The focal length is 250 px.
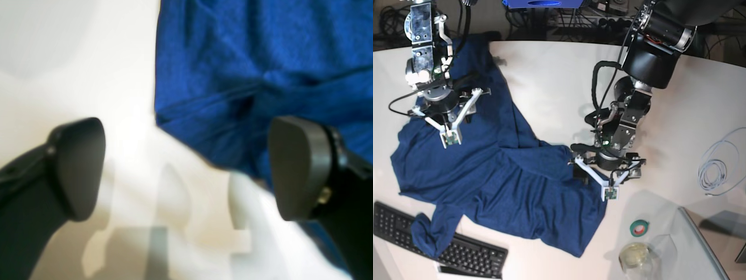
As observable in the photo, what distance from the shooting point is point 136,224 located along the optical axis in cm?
15.4

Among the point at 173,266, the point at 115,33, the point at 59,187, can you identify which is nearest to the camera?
the point at 59,187

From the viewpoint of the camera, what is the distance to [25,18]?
0.675 ft

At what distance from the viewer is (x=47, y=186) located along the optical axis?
7.6 cm

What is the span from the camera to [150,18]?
0.19m

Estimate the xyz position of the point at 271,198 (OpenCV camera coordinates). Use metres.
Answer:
(0.052, 0.036, 0.148)

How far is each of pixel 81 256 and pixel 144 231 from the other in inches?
1.73

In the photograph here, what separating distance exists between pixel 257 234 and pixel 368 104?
10.3cm

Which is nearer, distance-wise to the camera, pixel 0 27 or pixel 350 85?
pixel 350 85

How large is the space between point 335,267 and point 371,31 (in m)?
0.15

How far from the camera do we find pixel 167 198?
15.5 cm

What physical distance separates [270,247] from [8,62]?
23.5 cm

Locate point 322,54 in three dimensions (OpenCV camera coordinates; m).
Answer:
(0.090, -0.057, 0.161)

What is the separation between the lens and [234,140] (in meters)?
0.16

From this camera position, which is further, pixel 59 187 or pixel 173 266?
pixel 173 266

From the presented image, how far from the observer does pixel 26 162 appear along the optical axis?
7.4 cm

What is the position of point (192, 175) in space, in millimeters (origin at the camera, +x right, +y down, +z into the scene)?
(4, 23, 157)

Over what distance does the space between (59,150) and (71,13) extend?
0.17m

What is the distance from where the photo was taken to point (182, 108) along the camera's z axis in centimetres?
16.6

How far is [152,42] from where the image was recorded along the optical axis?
0.602 feet

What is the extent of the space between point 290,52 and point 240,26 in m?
0.04

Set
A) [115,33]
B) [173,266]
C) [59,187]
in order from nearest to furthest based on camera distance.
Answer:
[59,187] → [173,266] → [115,33]

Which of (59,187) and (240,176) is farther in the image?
(240,176)
